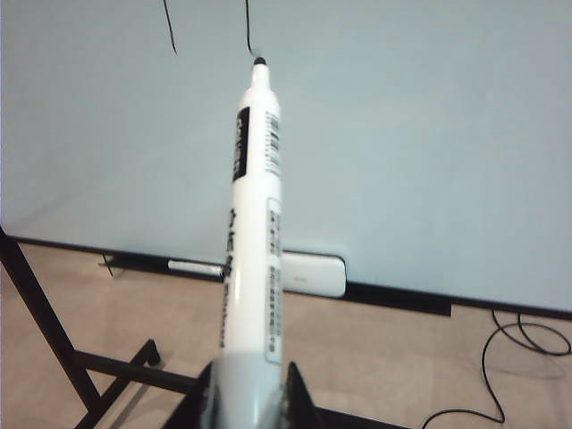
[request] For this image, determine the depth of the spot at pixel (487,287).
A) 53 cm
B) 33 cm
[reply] A) 53 cm
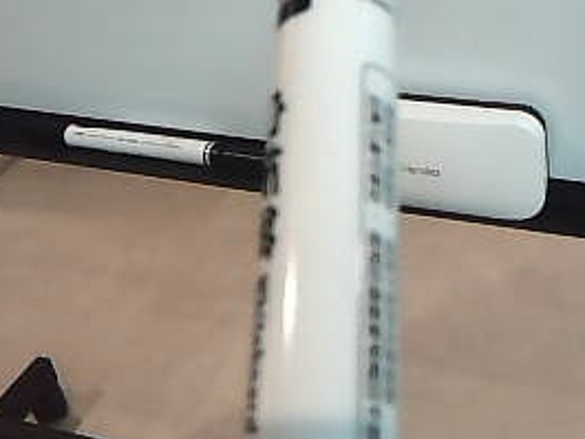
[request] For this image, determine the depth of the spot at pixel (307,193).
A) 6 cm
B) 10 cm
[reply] B) 10 cm
